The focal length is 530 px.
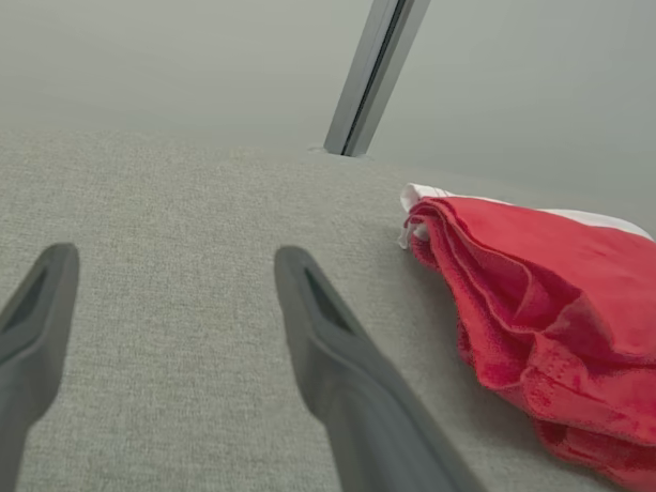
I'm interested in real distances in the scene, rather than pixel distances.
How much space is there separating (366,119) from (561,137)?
0.281 metres

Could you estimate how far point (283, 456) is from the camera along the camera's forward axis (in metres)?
0.194

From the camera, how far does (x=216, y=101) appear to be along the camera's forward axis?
0.689m

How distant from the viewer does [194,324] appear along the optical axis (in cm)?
22.7

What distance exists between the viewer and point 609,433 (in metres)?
0.215

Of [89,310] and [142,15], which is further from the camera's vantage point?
[142,15]

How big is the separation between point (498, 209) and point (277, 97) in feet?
1.546

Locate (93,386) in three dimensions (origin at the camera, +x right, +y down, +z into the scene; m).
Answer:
(-0.088, 0.054, 0.186)

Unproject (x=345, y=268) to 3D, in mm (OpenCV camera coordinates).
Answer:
(8, 12, 294)

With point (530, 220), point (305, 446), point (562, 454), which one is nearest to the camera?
point (305, 446)

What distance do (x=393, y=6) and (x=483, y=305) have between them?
1.774 ft

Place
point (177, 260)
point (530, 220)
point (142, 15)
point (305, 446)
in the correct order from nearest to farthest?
1. point (305, 446)
2. point (177, 260)
3. point (530, 220)
4. point (142, 15)

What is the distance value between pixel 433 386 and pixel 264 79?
1.763 feet

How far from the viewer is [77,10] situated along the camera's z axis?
58.1cm

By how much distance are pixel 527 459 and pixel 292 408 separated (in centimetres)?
9.5

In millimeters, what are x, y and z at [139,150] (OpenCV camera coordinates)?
(-130, -68, 349)

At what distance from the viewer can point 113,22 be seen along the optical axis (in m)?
0.600

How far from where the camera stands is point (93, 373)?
7.50 inches

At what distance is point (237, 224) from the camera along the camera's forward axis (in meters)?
0.301

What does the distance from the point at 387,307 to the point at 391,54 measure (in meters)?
0.527

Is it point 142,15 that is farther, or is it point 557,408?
point 142,15

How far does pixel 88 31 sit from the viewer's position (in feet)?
1.964

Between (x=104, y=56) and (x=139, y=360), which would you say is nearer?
(x=139, y=360)
